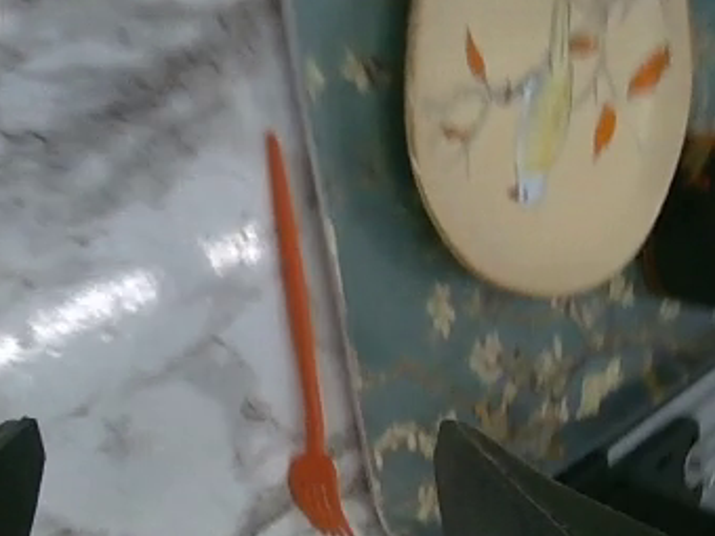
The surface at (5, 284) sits 26 centimeters from the camera.
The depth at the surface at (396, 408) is 38 centimeters.
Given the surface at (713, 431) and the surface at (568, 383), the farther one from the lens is the surface at (713, 431).
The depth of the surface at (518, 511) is 10 centimeters.
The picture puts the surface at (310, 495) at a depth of 35 centimeters.
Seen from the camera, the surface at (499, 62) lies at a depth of 38 centimeters.
